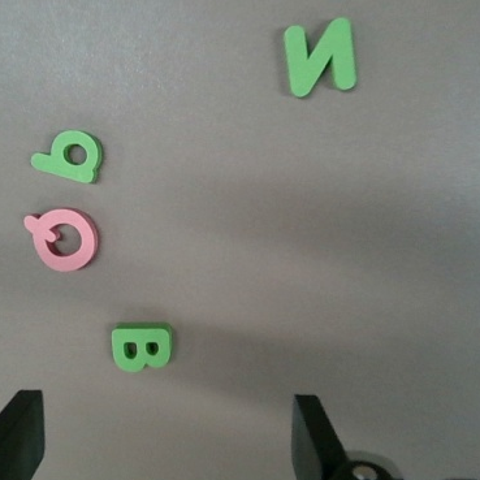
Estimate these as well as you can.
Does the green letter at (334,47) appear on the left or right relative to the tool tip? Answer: right
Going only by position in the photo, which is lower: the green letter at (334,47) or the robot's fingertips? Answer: the robot's fingertips
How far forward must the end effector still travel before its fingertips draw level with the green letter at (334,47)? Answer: 77 mm
